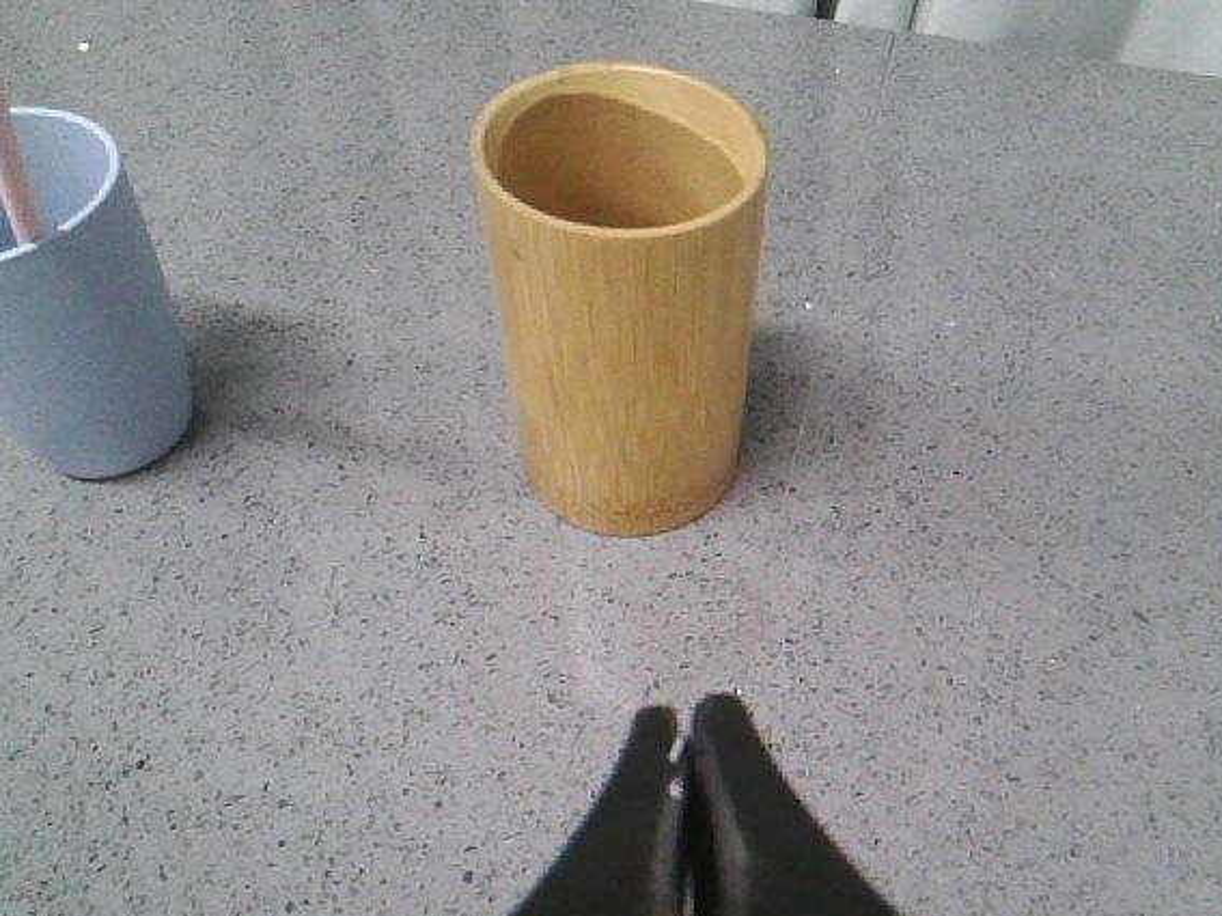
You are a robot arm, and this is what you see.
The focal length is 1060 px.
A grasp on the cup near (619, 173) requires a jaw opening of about 0.073 m.
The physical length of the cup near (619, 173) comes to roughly 0.147 m.
